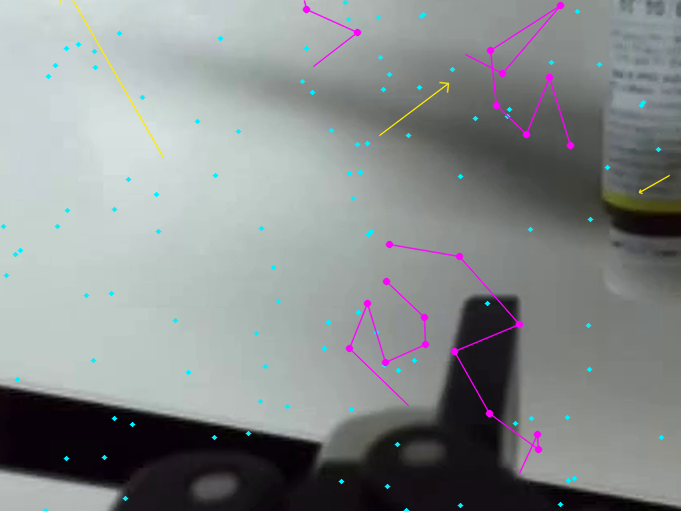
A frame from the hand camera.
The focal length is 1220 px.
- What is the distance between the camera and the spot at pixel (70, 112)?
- About 0.252 meters.
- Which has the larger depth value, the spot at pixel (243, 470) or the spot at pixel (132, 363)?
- The spot at pixel (132, 363).
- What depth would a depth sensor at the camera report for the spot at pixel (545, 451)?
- About 0.268 meters.
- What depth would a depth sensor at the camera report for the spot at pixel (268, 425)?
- About 0.269 meters.
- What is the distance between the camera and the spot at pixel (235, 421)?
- About 0.270 meters.
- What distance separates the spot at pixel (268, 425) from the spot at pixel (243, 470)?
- About 0.153 meters.
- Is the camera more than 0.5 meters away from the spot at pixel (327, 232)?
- No.
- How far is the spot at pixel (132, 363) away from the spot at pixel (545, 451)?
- About 0.089 meters.
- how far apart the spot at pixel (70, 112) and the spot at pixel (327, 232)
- About 0.054 meters.
